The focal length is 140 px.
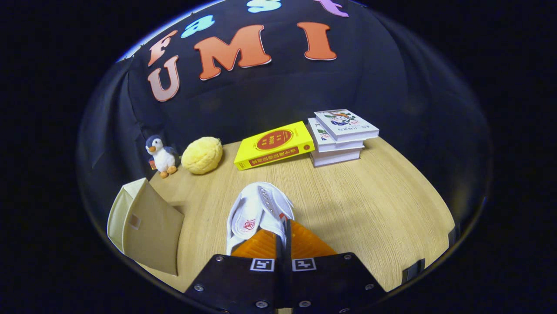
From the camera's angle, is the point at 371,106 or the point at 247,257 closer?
the point at 247,257

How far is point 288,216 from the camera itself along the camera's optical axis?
0.158m

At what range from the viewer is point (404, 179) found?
301mm

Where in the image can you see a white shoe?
(256, 214)

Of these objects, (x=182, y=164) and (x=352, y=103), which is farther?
(x=352, y=103)

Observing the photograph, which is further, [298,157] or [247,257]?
[298,157]

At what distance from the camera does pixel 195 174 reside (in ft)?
1.598

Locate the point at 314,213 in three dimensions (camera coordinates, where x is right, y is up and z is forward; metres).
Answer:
(0.071, -0.128, 0.295)

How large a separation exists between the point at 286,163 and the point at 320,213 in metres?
0.219

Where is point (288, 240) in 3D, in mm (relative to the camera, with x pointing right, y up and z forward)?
(5, -73, 100)

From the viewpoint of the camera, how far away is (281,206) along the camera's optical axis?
16.7 centimetres

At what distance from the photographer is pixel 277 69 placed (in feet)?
1.641

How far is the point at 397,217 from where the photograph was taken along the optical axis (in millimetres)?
223

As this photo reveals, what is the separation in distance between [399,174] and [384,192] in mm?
107

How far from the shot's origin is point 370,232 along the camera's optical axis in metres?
0.221

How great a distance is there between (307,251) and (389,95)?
0.893 meters

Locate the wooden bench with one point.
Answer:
(370, 204)

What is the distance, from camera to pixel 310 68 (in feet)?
1.636

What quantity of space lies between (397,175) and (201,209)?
0.586 m
